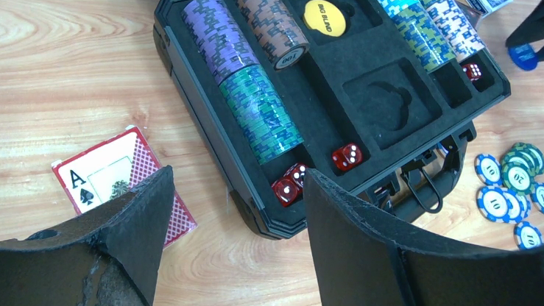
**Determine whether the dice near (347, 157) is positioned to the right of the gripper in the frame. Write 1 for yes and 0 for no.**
1

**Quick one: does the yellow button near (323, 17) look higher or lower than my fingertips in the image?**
higher

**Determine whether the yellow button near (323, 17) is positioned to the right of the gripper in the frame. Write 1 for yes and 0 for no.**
1

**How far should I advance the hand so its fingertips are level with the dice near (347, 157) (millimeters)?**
71

